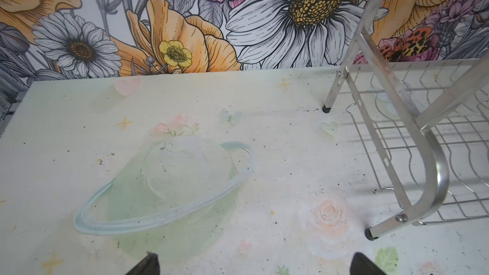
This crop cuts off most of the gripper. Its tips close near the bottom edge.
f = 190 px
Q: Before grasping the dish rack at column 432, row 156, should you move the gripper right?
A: yes
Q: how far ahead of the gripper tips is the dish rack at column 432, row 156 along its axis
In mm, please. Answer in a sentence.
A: The forward offset of the dish rack at column 432, row 156 from the gripper's fingertips along the approach axis is 97mm.
